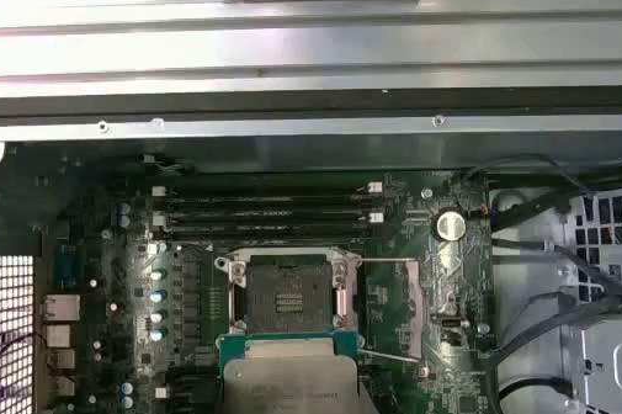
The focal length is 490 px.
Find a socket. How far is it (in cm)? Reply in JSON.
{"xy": [288, 286], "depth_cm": 34.0}
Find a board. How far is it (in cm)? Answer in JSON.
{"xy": [117, 219], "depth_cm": 34.7}
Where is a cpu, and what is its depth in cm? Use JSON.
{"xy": [288, 409], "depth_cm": 15.6}
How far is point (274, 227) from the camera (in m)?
0.34
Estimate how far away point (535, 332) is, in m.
0.28
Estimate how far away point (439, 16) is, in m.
0.38
